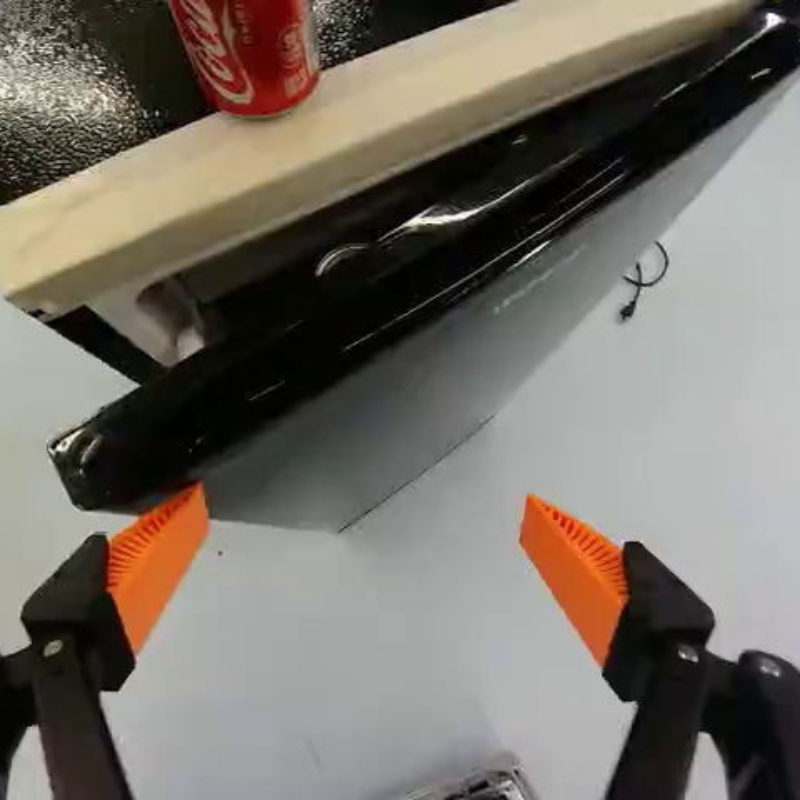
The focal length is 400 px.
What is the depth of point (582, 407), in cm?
98.1
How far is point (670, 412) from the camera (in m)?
0.971
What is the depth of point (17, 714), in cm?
10.3
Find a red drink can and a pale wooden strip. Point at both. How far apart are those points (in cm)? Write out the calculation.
Red drink can: at (249, 50), depth ~ 16.0 cm
Pale wooden strip: at (370, 134), depth ~ 18.4 cm
Gap across the image ~ 5.3 cm
Depth gap = 18.4 - 16.0 = 2.4 cm
Straight-line distance = sqrt(gap across the image**2 + depth gap**2) = sqrt(5.3**2 + 2.4**2) = 5.8 cm
